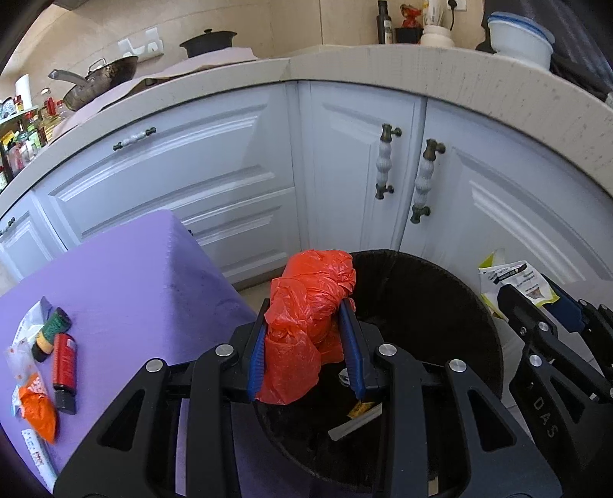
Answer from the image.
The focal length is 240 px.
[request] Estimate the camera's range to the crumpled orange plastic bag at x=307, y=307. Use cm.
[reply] about 10.0 centimetres
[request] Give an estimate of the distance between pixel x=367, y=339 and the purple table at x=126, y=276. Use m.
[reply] about 0.224 metres
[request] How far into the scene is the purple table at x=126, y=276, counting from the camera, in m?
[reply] about 0.182 metres
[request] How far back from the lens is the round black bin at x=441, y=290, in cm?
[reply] about 26.6 centimetres
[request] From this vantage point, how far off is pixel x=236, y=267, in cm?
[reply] about 78.4 centimetres
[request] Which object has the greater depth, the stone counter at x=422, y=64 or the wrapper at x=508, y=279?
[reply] the stone counter
